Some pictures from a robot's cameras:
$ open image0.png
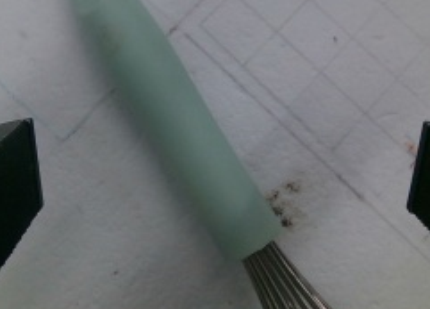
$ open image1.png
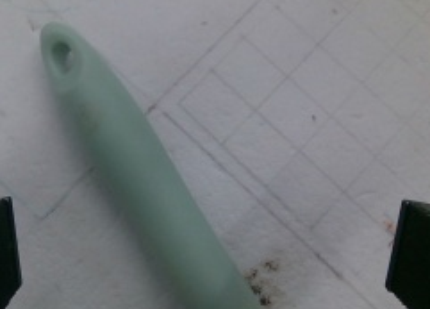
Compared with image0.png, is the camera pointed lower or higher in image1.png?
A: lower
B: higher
B
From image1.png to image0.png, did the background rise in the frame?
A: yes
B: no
A
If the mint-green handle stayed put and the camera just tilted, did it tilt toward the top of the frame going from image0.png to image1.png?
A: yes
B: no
A
